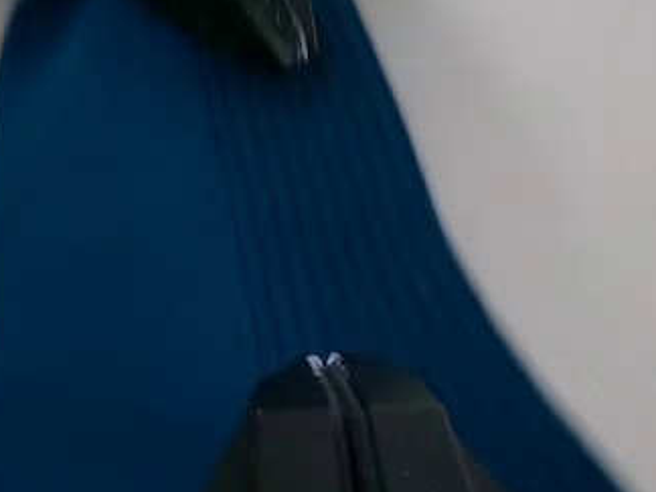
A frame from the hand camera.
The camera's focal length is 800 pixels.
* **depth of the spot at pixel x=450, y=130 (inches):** 6
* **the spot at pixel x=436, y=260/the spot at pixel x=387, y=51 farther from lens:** spot at pixel x=387, y=51
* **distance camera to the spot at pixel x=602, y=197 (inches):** 5
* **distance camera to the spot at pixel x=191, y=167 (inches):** 5
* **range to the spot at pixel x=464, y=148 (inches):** 6
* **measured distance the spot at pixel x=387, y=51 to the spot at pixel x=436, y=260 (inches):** 2
